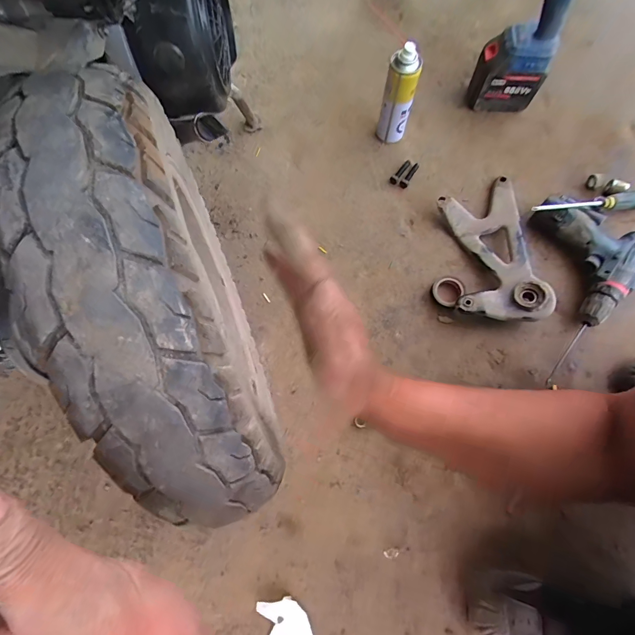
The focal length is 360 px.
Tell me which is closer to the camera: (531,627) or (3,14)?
(3,14)

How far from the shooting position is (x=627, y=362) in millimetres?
580

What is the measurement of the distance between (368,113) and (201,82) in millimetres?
503

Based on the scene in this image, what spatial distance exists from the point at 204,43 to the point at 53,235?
0.953 ft

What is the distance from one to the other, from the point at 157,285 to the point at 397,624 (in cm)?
55.4

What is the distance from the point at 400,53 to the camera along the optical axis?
22.78 inches

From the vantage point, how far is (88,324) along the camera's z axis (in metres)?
0.174

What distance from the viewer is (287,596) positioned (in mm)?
497

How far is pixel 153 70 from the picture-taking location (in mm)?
351

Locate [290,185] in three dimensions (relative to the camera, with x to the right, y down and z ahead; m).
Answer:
(-0.051, -0.251, 0.691)

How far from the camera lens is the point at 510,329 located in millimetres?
595

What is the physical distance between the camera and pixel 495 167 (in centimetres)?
70.9

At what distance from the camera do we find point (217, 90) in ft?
1.291

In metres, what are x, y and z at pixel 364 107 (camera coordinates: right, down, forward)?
(0.099, -0.444, 0.766)

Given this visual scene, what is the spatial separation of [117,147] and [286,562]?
54.3 centimetres

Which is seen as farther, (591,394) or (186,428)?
(591,394)

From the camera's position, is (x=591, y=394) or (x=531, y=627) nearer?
(x=591, y=394)

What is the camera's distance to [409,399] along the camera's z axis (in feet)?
0.967

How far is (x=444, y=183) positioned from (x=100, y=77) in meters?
0.618

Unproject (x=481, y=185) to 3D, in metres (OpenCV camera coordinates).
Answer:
(0.320, -0.257, 0.706)

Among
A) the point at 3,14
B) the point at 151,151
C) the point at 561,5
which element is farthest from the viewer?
the point at 561,5

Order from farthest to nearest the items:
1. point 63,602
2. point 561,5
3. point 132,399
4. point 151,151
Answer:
point 561,5 → point 151,151 → point 132,399 → point 63,602

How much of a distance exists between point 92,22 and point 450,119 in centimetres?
61.5
